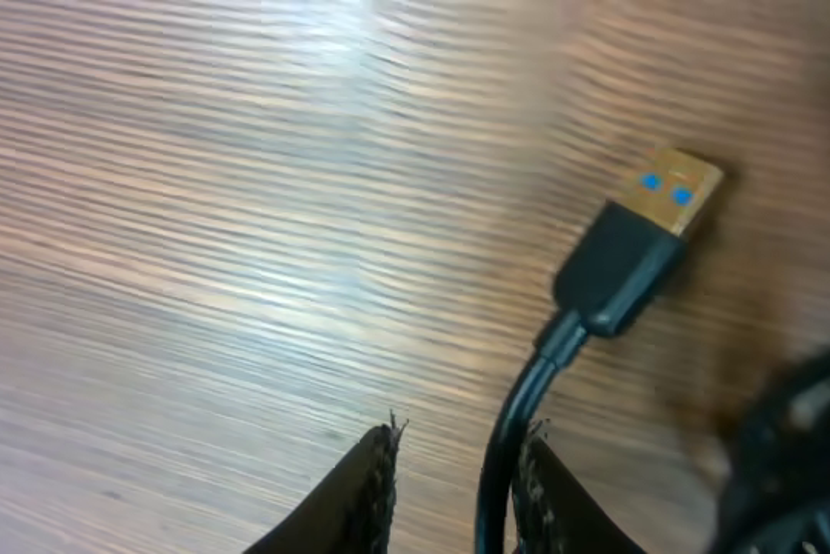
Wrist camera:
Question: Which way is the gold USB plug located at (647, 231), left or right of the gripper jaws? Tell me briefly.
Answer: Right.

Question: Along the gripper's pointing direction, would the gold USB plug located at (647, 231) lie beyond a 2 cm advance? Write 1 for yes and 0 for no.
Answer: 0

